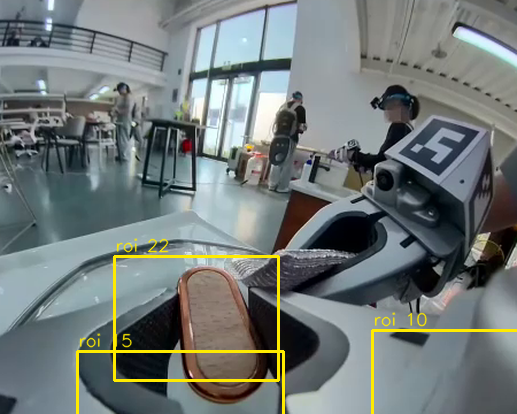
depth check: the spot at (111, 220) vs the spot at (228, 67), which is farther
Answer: the spot at (228, 67)
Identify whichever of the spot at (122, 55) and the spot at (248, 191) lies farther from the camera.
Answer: the spot at (122, 55)
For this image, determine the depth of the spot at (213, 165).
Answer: 12.8 feet
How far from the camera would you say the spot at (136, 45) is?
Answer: 10.9 feet
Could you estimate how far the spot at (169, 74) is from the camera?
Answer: 14.5 feet
